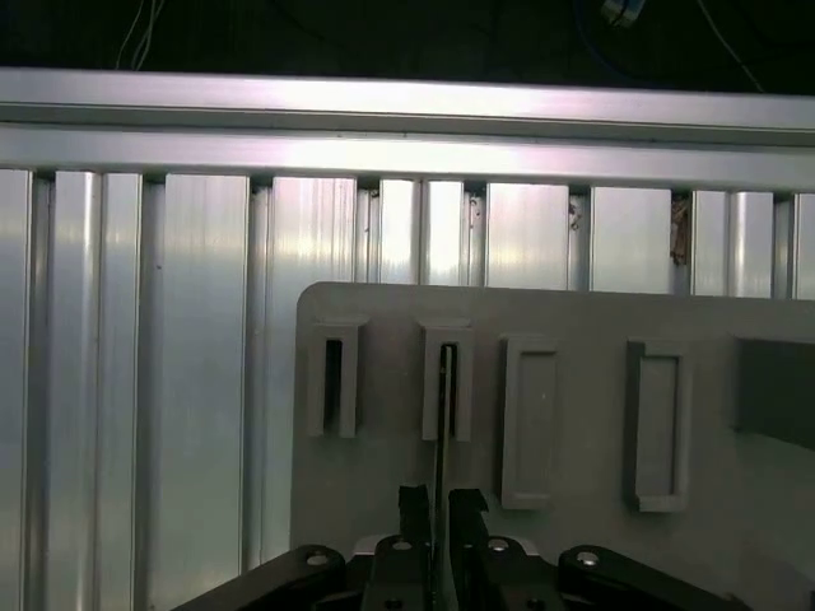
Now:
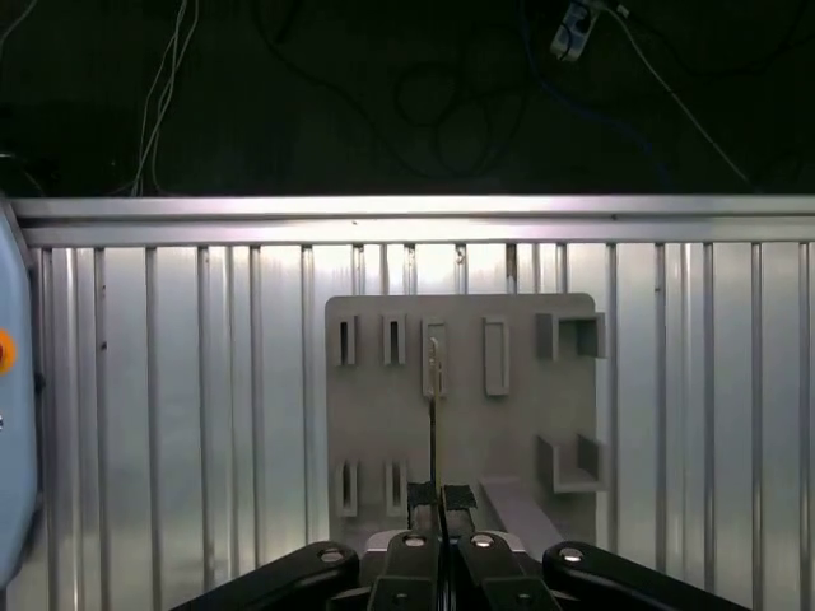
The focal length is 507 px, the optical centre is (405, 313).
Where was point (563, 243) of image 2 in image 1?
[779, 190]
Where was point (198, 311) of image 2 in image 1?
[33, 297]
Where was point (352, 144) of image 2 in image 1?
hidden
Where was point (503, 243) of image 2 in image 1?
[662, 184]
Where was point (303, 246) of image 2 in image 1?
[257, 173]
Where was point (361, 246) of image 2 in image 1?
[374, 178]
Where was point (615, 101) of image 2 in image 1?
[676, 75]
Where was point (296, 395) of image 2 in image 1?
[228, 478]
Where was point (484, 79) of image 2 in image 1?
[521, 43]
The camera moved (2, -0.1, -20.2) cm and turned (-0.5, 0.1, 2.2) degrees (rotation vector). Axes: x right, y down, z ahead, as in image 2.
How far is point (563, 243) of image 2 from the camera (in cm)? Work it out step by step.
Same point in image 1: (779, 190)
Lens distortion: small
Without the rotation = (779, 190) rotated by (0.5, -0.1, -2.2) degrees = (773, 171)
Shift in x = 773 - 563 = 210 px
Pixels from centre = 773 - 405 = 368 px
Depth = (focal length * move right - pixels from centre * move ahead) / shift = (507 * 2 - 368 * (-20.2)) / 210 = (1014 - (-7433.6)) / 210 = 8447.6 / 210 = 40.2 cm
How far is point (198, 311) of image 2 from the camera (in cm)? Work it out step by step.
Same point in image 1: (33, 297)
Lens distortion: small
Without the rotation = (33, 297) rotated by (0.5, -0.1, -2.2) degrees = (31, 307)
Shift in x = 31 - 198 = -167 px
Pixels from centre = 31 - 405 = -374 px
Depth = (focal length * move right - pixels from centre * move ahead) / shift = (507 * 2 - (-374) * (-20.2)) / (-167) = (1014 - 7554.8) / (-167) = -6540.8 / (-167) = 39.2 cm
